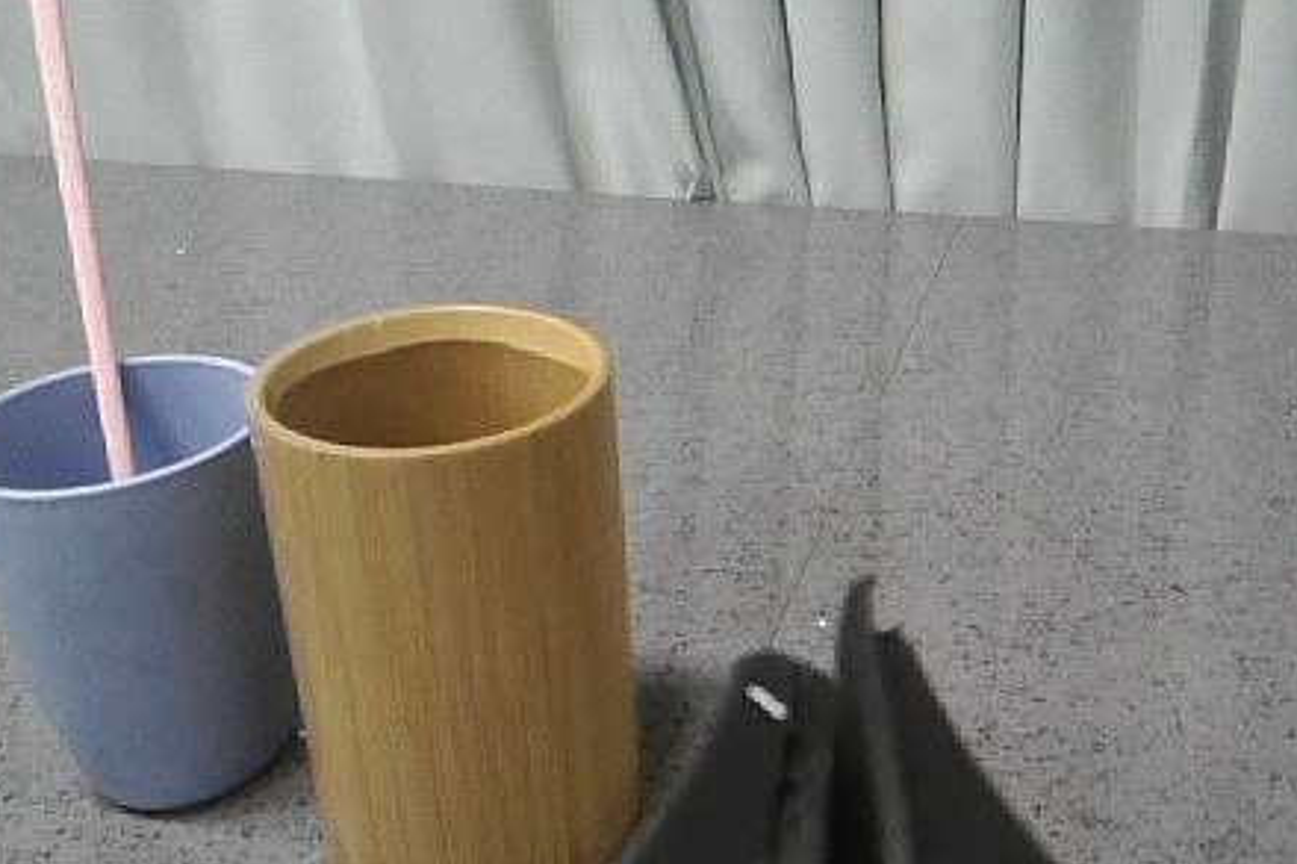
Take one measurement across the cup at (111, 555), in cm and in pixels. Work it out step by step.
Actual size ≈ 11.9 cm
Edges: (87, 368), (145, 810)
Size in the image = sqrt((145 - 87)^2 + (810 - 368)^2) = 446 px
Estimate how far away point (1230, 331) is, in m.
0.666
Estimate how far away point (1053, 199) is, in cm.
80.8
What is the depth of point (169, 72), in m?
0.911
